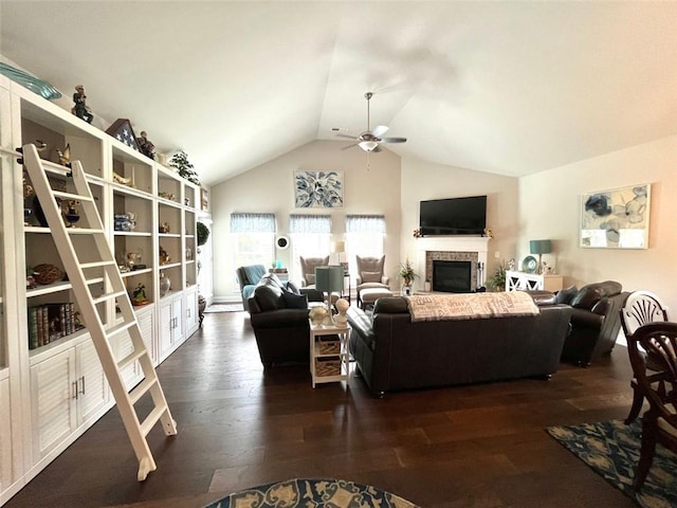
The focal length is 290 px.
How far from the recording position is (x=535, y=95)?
3.73 meters

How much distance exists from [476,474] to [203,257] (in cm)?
616

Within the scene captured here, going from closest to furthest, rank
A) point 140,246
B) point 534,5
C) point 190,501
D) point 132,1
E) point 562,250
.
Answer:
point 190,501 → point 132,1 → point 534,5 → point 140,246 → point 562,250

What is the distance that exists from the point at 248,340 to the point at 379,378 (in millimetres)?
2361

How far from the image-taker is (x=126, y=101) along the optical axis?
2.91 meters

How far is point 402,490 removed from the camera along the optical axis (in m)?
1.65

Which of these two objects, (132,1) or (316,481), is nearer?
(316,481)

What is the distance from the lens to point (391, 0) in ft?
9.15

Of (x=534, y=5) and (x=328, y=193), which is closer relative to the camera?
(x=534, y=5)

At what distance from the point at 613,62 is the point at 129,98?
4872 millimetres

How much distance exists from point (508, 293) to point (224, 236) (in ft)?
19.9

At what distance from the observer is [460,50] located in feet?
11.3

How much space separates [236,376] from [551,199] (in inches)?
235

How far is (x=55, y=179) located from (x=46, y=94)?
0.64 meters

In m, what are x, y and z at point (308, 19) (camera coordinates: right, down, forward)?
(-0.29, -2.26, 2.83)

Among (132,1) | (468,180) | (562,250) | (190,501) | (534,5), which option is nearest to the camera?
(190,501)

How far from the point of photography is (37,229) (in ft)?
5.90

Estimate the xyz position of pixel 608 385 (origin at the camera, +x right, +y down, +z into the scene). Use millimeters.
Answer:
(2582, 1258, 2795)

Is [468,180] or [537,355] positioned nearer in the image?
[537,355]

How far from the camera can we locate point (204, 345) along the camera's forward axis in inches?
156

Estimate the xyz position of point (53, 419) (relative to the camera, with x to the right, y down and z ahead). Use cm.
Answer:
(-182, 106, 187)

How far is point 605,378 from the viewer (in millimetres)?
2945

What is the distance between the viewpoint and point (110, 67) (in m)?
2.46
